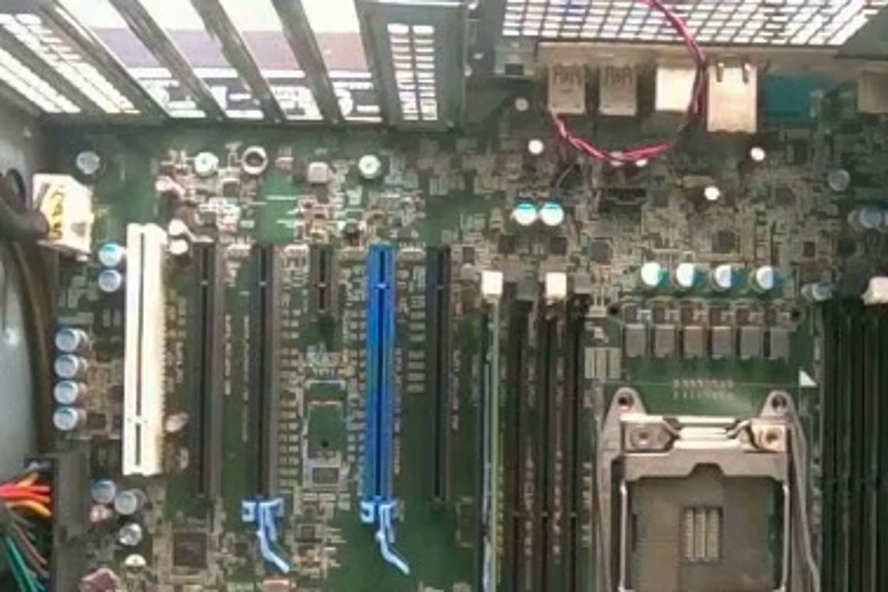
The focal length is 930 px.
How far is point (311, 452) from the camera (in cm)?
33.4
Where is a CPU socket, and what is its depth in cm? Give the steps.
Pixel: (703, 572)
Opposite edges: (600, 532), (795, 532)
Size in the image = 795 - 600 = 195 px
Physical size ~ 7.0 cm
Distance = focal length * physical size / size in the image = 930 * 7.0 / 195 = 33.4 cm
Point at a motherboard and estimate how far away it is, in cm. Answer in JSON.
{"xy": [459, 424], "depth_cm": 33.6}
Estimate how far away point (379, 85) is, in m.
0.29
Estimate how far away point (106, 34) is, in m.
0.25
